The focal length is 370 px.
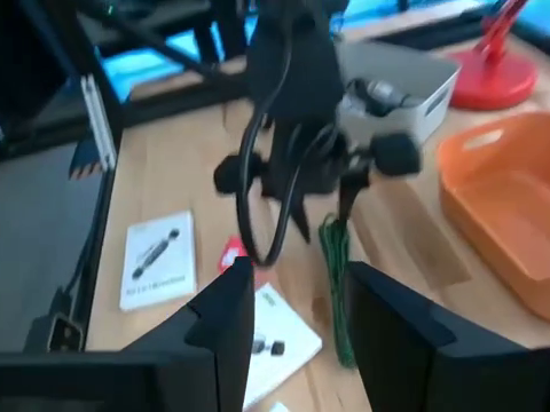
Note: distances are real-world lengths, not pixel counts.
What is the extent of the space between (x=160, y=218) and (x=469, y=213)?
0.370 m

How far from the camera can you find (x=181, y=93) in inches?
27.54

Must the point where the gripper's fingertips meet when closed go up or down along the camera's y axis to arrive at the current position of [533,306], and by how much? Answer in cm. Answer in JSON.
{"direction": "down", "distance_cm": 6.9}

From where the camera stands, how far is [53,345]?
1.114 feet

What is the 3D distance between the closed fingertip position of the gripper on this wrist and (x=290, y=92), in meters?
0.168

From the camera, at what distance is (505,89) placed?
20.89 inches

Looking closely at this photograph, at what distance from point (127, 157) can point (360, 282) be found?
0.600 meters

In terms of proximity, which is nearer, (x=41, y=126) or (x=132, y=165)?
(x=132, y=165)

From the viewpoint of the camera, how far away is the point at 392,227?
0.428 metres

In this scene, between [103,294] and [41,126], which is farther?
[41,126]

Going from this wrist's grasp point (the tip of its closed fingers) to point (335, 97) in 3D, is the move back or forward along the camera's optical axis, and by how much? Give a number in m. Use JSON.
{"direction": "forward", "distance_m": 0.137}

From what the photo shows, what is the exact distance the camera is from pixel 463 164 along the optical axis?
425mm

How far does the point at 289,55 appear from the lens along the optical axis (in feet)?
0.786

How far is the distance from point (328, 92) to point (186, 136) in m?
0.428

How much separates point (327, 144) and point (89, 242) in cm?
37.4

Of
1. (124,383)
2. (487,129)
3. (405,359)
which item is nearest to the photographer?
(124,383)

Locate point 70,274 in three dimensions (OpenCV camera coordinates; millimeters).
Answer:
(-245, 82, 438)

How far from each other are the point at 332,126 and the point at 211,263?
9.55 inches

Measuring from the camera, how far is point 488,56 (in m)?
0.565

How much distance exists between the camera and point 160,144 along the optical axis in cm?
62.4

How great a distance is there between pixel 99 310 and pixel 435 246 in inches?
14.90

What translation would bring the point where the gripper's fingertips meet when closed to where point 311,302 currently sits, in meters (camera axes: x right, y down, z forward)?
(0.028, 0.080, 0.271)

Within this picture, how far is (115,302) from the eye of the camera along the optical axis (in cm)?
41.7

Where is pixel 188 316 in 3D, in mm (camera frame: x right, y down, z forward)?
(-16, 21, 69)

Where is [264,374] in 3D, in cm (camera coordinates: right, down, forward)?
(-1.0, 14.8, 32.3)

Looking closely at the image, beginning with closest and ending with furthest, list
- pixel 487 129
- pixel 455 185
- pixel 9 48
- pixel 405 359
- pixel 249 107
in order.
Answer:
pixel 405 359 < pixel 487 129 < pixel 455 185 < pixel 249 107 < pixel 9 48

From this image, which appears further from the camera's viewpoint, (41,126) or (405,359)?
(41,126)
